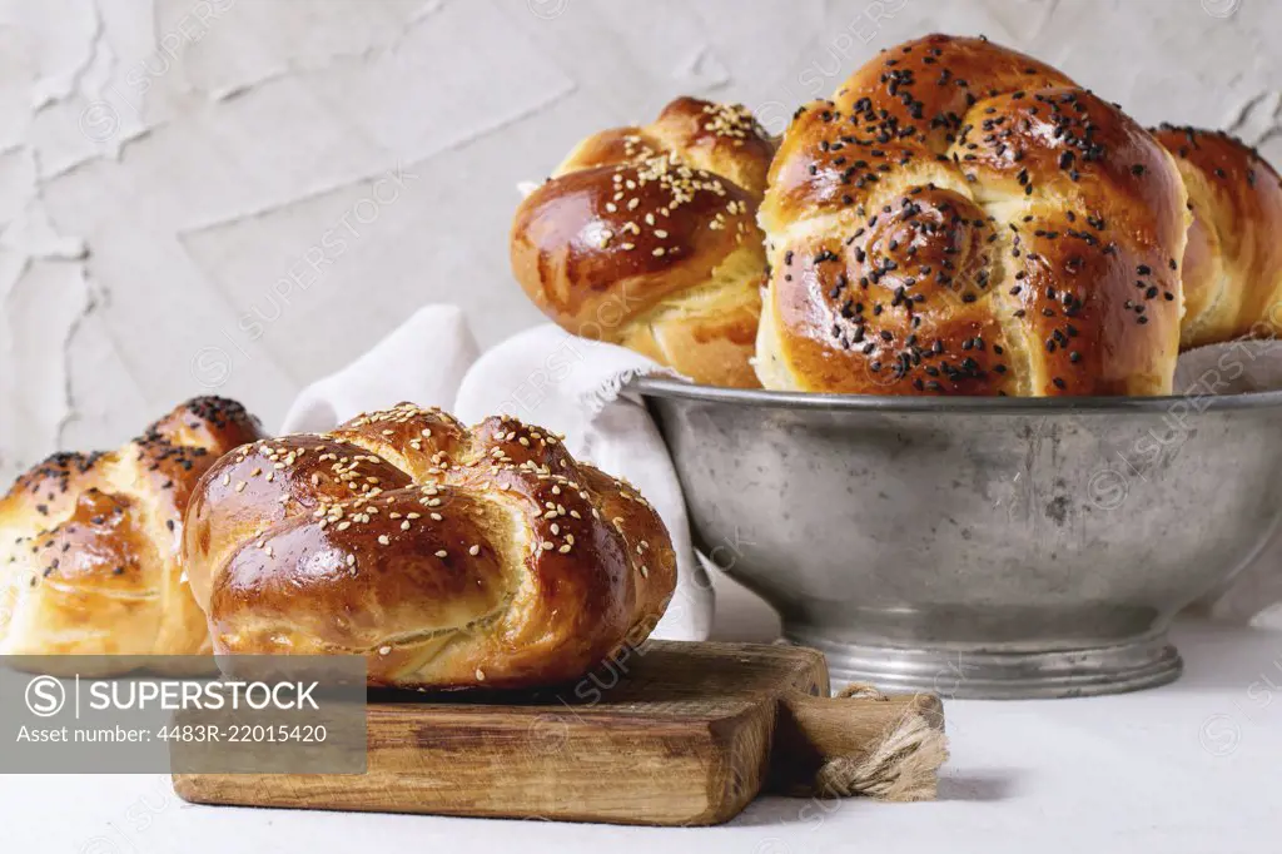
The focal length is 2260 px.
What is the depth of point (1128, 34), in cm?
117.9
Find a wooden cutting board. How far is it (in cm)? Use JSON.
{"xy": [622, 744], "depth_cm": 62.2}
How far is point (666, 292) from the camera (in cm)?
86.3
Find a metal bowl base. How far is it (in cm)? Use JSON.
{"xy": [1000, 669], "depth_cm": 77.1}
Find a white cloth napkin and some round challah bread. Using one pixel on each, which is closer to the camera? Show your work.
White cloth napkin: at (532, 397), depth ≈ 86.3 cm
Round challah bread: at (427, 550), depth ≈ 63.8 cm
Compare the depths: 63.8 < 86.3
Closer to the camera: round challah bread
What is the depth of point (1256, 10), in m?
1.169
